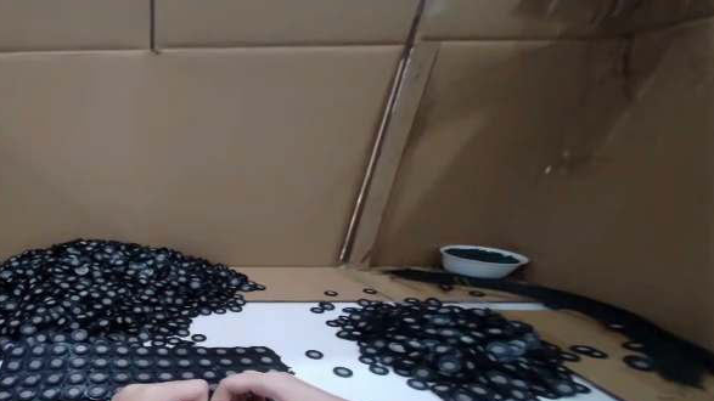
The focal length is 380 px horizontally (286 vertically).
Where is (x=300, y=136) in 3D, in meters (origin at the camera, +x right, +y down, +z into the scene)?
(-0.086, -0.134, 0.694)

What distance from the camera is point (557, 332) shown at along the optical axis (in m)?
0.591

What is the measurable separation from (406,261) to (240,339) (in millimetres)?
452

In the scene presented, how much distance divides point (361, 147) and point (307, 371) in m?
0.492

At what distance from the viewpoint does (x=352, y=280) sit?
711 mm

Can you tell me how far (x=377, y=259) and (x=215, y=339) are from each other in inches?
17.39

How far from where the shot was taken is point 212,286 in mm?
540

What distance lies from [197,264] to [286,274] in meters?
0.180

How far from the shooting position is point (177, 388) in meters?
0.210

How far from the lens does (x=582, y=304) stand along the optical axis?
2.318 feet

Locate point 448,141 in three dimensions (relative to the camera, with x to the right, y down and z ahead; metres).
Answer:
(0.121, -0.109, 0.793)

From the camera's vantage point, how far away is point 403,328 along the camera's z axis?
489 mm

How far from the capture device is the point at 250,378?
0.270 metres

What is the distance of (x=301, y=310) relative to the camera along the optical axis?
552 mm

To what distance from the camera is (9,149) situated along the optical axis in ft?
1.617

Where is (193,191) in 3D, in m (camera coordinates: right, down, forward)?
(-0.244, -0.038, 0.634)

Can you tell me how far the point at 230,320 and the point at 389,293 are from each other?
0.275 meters

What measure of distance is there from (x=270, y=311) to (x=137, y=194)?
0.333 metres
